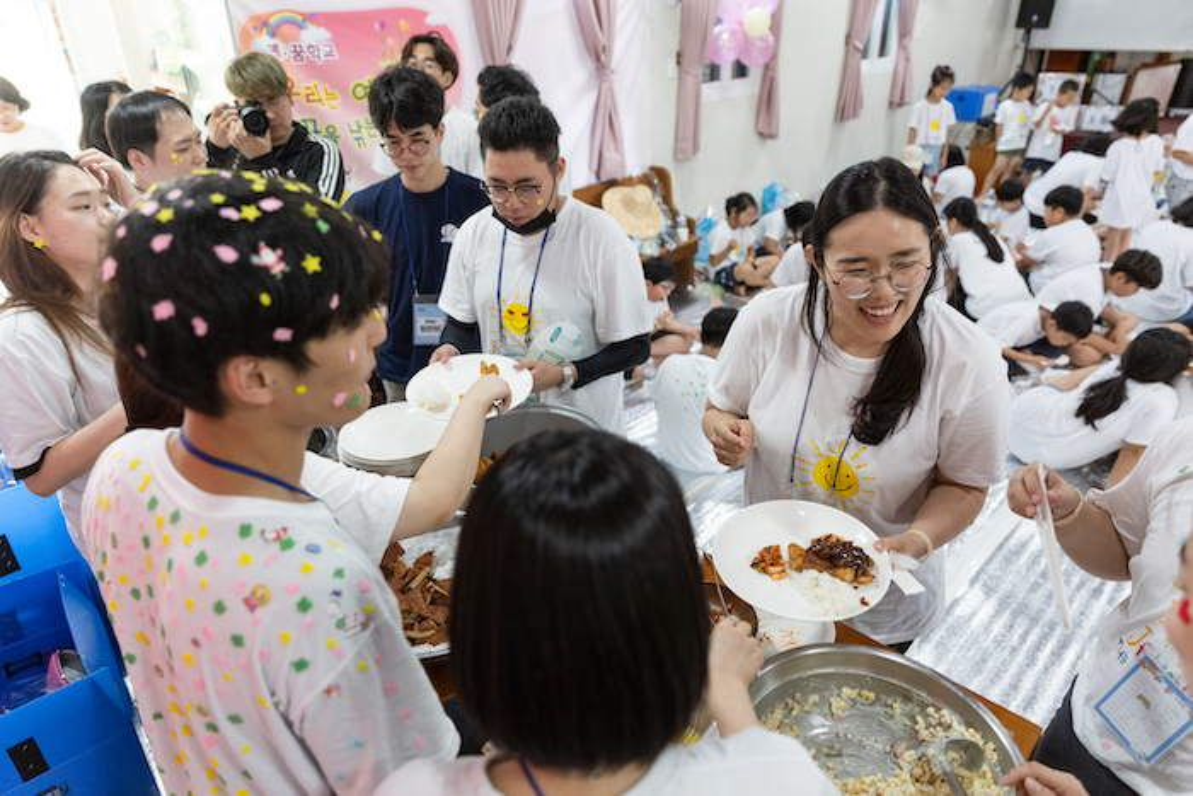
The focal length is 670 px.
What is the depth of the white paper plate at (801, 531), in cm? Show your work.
Endpoints: (713, 560), (889, 561)
Real size ~ 38.3 cm
Size in the image = sqrt((889 - 713)**2 + (561 - 560)**2) = 176 px
Depth = focal length * real size / size in the image = 670 * 38.3 / 176 = 145.8 cm
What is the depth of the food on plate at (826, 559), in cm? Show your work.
Endpoints: (788, 545), (874, 564)
Real size ~ 18.3 cm
Size in the image = sqrt((874 - 788)**2 + (564 - 545)**2) = 88 px
Depth = focal length * real size / size in the image = 670 * 18.3 / 88 = 139.3 cm
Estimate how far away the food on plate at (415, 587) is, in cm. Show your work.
Endpoints: (397, 542), (435, 645)
Real size ~ 23.5 cm
Size in the image = sqrt((435 - 397)**2 + (645 - 542)**2) = 110 px
Depth = focal length * real size / size in the image = 670 * 23.5 / 110 = 143.1 cm
